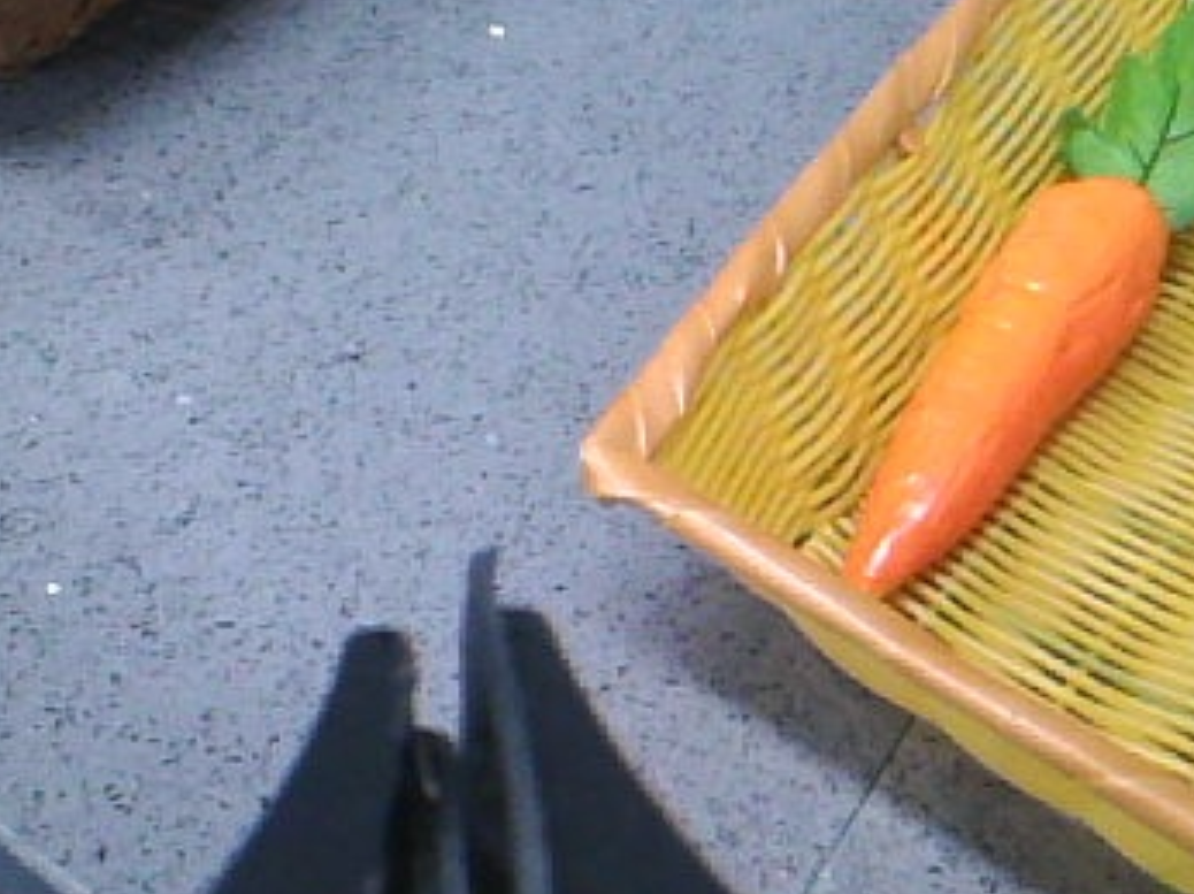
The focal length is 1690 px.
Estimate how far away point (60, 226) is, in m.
0.482
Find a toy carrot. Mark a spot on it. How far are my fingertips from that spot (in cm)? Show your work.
Where the fingertips would meet: pixel (464, 754), depth ≈ 11.7 cm
Toy carrot: pixel (1057, 308), depth ≈ 40.7 cm
Forward = object depth - fingertip depth = 40.7 - 11.7 = 29.0 cm
Right of the fingertips ≈ 14.9 cm
Down from the fingertips ≈ -2.7 cm
Distance = √(forward² + right² + down²) = √(29.0² + 14.9² + (-2.7)²) = 32.7 cm
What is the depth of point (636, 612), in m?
0.393
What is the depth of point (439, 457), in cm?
42.5
